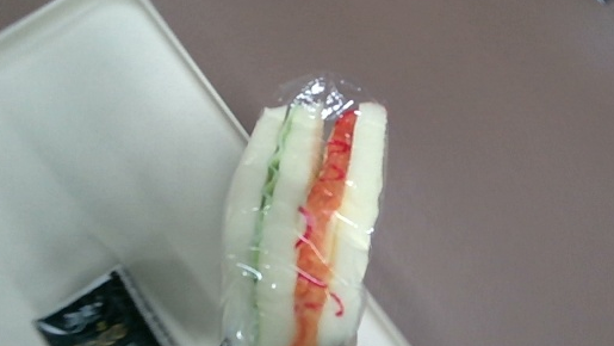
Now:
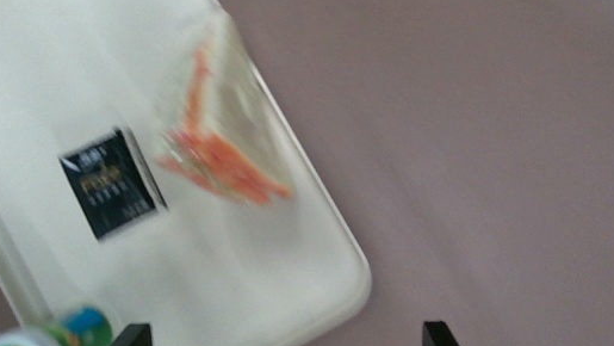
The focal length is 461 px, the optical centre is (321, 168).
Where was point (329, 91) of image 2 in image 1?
hidden
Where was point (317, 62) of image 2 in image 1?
hidden
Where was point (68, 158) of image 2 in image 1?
[47, 320]
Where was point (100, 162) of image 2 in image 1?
[96, 320]
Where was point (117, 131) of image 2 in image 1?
[113, 275]
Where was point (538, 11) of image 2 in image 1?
[558, 82]
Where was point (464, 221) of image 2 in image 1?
[521, 314]
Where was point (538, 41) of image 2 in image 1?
[563, 113]
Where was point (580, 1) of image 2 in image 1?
[594, 70]
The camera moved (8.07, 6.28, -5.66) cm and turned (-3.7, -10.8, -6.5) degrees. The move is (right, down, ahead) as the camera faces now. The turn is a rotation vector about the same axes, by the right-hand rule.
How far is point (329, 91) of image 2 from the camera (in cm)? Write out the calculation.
In image 1: hidden, so can't triangulate
Estimated depth: about 37.1 cm
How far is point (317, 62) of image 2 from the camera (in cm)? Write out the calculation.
In image 1: hidden, so can't triangulate
Estimated depth: about 37.2 cm
